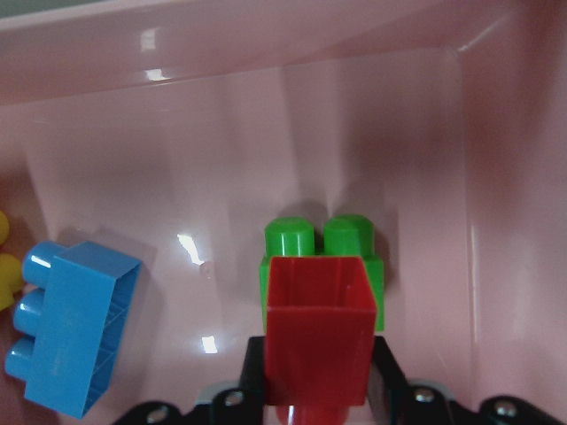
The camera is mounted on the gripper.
> The spot at pixel (68, 178) is how far from the camera? Measure in metres. Round it. Reply in plain English.
Measured from the camera, the spot at pixel (68, 178) is 0.25m away.
> I need to know which is nearer the camera, the spot at pixel (510, 89) or the spot at pixel (103, 86). Reply in plain English.
Checking the spot at pixel (510, 89) against the spot at pixel (103, 86), the one with less depth is the spot at pixel (510, 89).
> Tell me whether the spot at pixel (243, 27) is closer to the camera than the spot at pixel (157, 288). Write 1 for yes and 0 for no.
1
> Report the depth value at the spot at pixel (83, 299). Measure in metres. Round it. Reply in plain English.
From where the picture was taken, the spot at pixel (83, 299) is about 0.23m away.
> Estimate depth: the spot at pixel (246, 334). Measure in metres. Round it. Reply in plain English.
Seen from the camera, the spot at pixel (246, 334) lies at a depth of 0.26m.
> Next, the distance between the spot at pixel (243, 27) and the spot at pixel (103, 86). Measure in metres. Round it. Reply in plain English.
A string stretched from the spot at pixel (243, 27) to the spot at pixel (103, 86) would measure 0.11m.
> Between the spot at pixel (157, 288) and the spot at pixel (68, 178), what's the distance? Measure in metres. Round it. Reply in plain English.
Measured in 3D, the distance from the spot at pixel (157, 288) to the spot at pixel (68, 178) is 0.08m.
> how far the spot at pixel (246, 334) from the spot at pixel (83, 299)
Measure in metres. Round it. Reply in plain English.
Going straight from the spot at pixel (246, 334) to the spot at pixel (83, 299) covers 0.10m.
